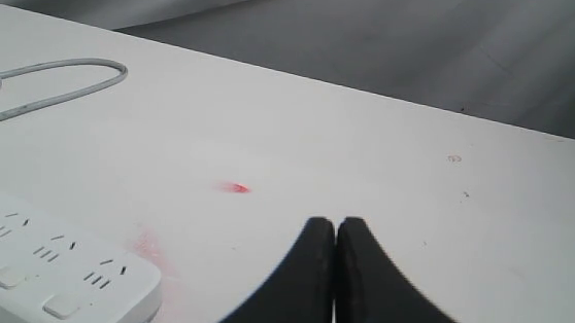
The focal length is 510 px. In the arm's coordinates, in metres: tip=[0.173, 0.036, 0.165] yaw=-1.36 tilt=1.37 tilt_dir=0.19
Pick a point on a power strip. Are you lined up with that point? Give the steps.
Power strip: at (80, 298)
Where the gripper would land if it went straight down: below the picture
Offset right in the picture ≈ -0.115 m
Offset up in the picture ≈ 0.104 m
Picture right, in the arm's axes = (cos(yaw), sin(yaw)) = (cos(-1.36), sin(-1.36)) = (0.209, -0.978)
Picture up, in the arm's axes = (-sin(yaw), cos(yaw)) = (0.978, 0.209)
Move = offset right × picture right + offset up × picture up = -0.115 × (0.209, -0.978) + 0.104 × (0.978, 0.209) = (0.078, 0.134) m
Goal = tip + move = (0.173, 0.036) + (0.078, 0.134) = (0.251, 0.170) m
Length of the move = √(0.078² + 0.134²) = 0.155 m
Lined up (within 0.02 m)? 0.155 ≥ 0.02, so no
